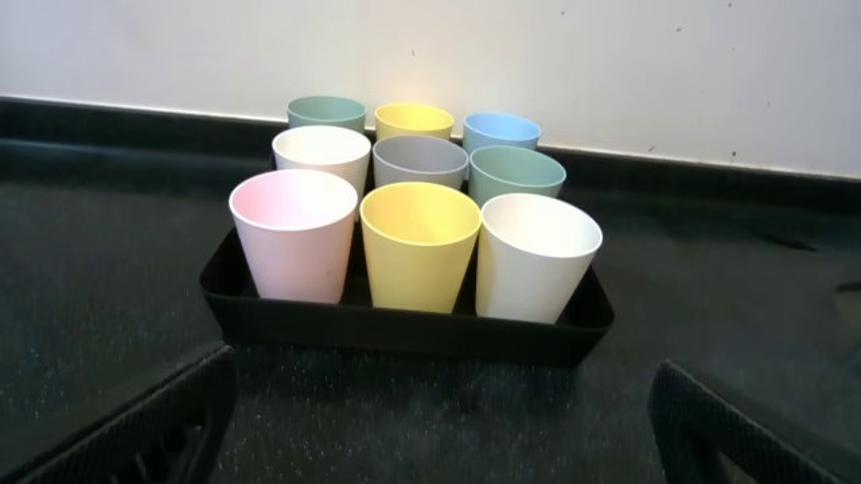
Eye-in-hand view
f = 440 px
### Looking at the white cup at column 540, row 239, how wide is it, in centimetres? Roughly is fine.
Approximately 6 cm.

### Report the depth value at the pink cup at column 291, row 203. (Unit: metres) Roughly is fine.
The camera is 0.30 m from the pink cup at column 291, row 203.

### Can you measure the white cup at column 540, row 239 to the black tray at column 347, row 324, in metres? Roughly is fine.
About 0.14 m, straight-line.

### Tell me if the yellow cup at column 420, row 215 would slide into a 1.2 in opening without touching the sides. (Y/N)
N

